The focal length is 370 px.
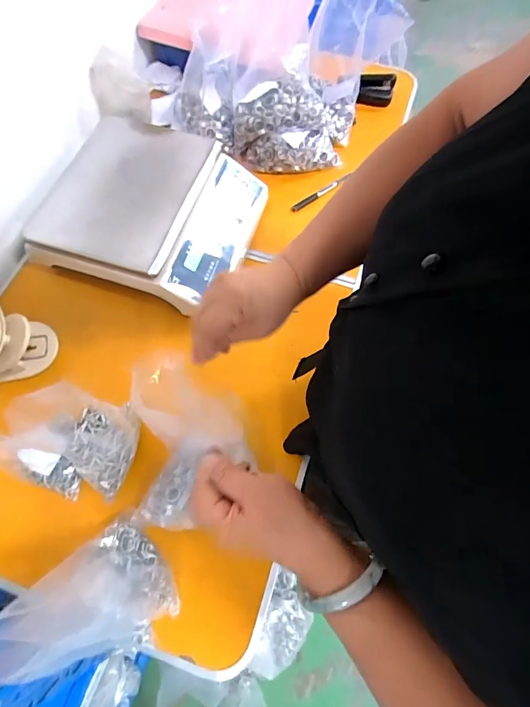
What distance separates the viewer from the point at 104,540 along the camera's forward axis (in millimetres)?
468

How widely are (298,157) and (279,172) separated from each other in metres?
0.049

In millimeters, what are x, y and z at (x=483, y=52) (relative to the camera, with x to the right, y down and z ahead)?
(1246, -1716, 2082)

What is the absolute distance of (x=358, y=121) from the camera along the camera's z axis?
827 mm

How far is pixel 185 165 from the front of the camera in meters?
0.602

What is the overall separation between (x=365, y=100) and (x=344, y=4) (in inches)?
7.97

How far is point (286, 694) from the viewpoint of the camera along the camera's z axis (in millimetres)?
941

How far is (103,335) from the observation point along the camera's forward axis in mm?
629

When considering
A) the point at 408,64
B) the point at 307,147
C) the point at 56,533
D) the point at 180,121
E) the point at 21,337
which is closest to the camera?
the point at 56,533

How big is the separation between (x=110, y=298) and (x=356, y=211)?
47.7 centimetres

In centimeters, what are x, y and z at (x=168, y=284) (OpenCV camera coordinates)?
(-14.6, -10.3, 55.2)

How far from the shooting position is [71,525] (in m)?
0.509

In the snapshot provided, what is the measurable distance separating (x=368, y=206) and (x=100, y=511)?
0.519m

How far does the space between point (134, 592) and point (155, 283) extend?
1.344 feet

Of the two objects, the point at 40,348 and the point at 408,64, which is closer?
the point at 40,348

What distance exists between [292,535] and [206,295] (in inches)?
7.66

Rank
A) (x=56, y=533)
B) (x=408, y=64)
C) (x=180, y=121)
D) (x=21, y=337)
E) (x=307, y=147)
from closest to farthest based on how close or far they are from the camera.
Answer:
(x=56, y=533)
(x=21, y=337)
(x=307, y=147)
(x=180, y=121)
(x=408, y=64)

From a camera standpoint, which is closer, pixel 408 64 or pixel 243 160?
pixel 243 160

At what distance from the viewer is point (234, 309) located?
0.299 metres

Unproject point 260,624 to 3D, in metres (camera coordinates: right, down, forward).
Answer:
(-0.006, 0.339, 0.457)

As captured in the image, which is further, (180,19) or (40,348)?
(180,19)

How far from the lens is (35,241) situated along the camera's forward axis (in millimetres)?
557

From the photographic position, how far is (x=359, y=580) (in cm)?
24.3
